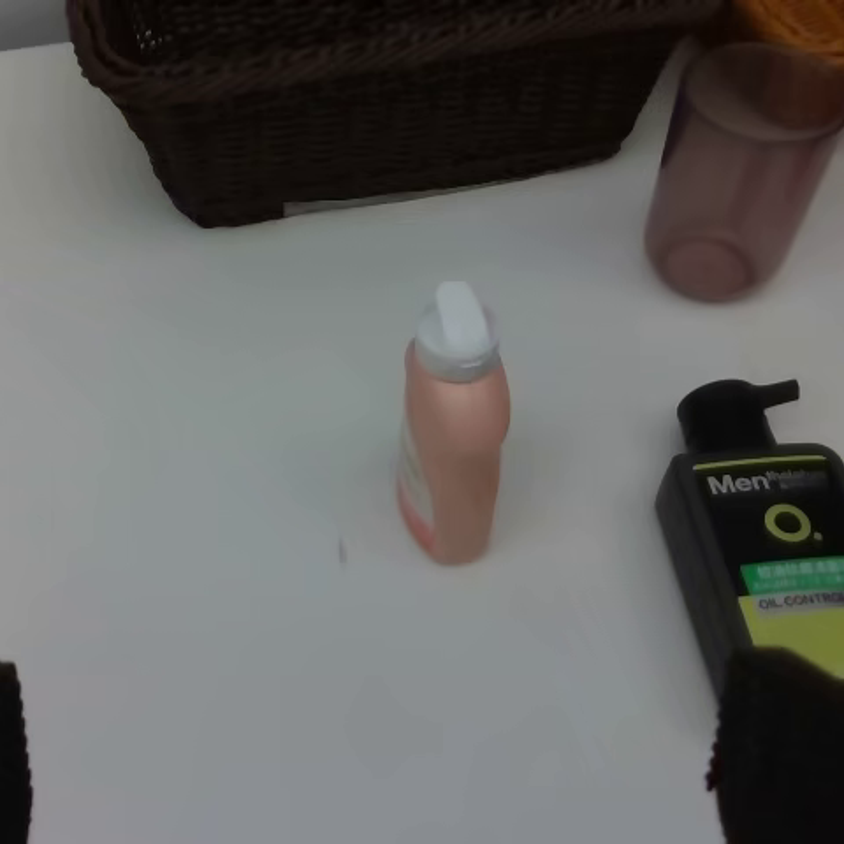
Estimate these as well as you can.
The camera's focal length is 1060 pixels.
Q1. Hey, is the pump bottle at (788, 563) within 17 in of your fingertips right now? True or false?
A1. True.

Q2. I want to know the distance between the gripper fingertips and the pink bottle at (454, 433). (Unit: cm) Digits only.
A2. 23.5

